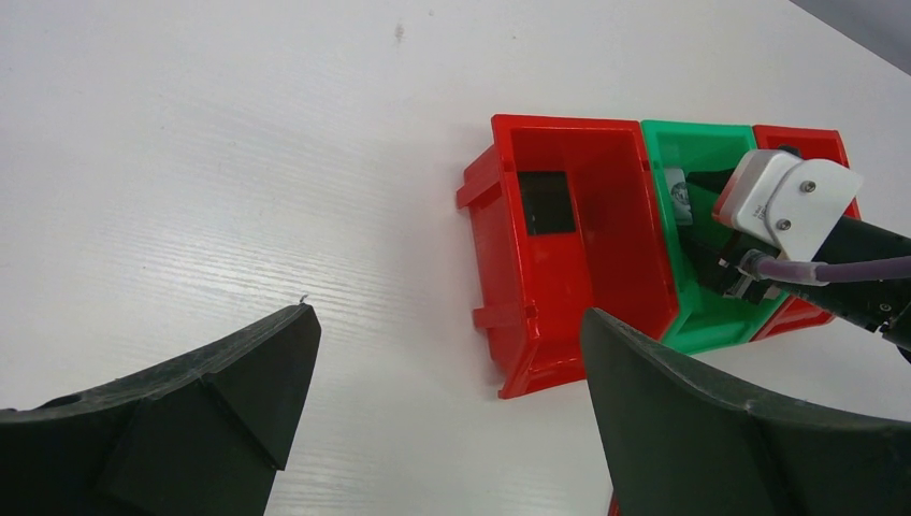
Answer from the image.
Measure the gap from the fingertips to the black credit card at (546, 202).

254 millimeters.

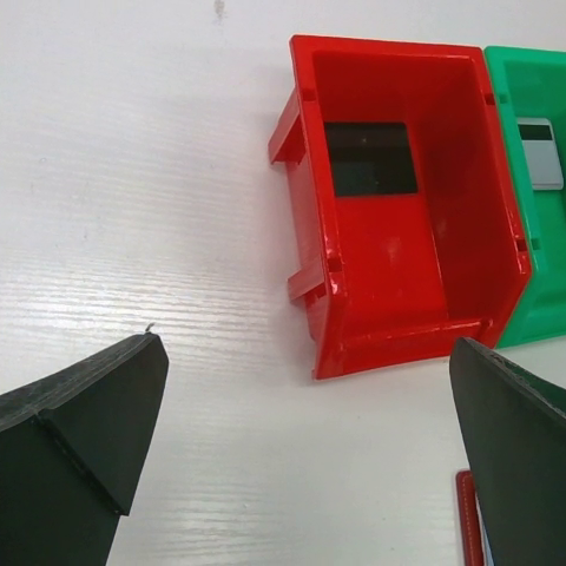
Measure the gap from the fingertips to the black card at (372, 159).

232 millimeters.

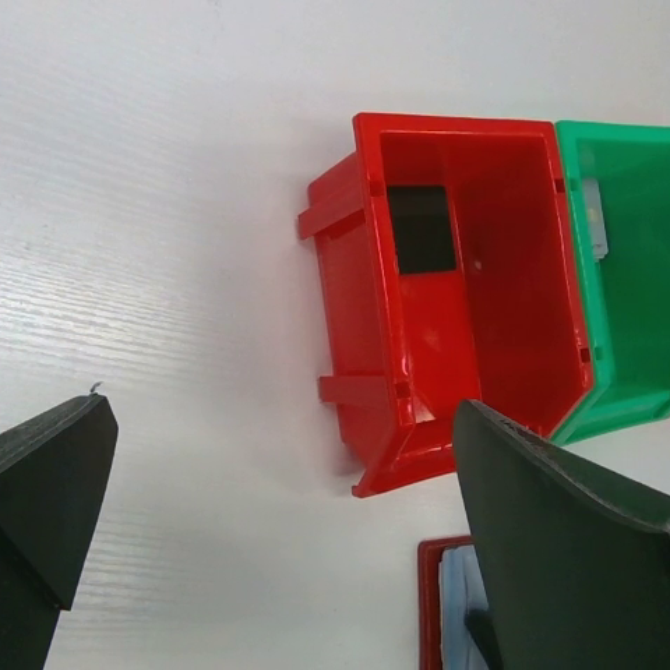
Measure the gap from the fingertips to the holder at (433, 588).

249 millimeters.

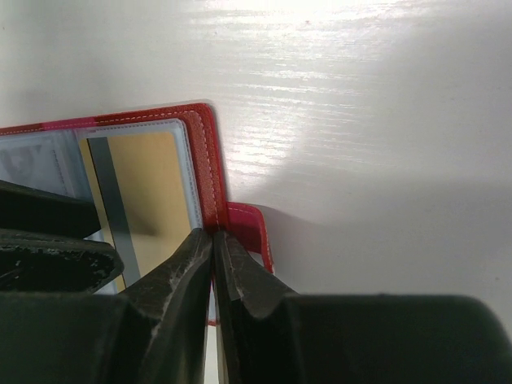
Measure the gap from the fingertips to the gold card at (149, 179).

40 millimeters.

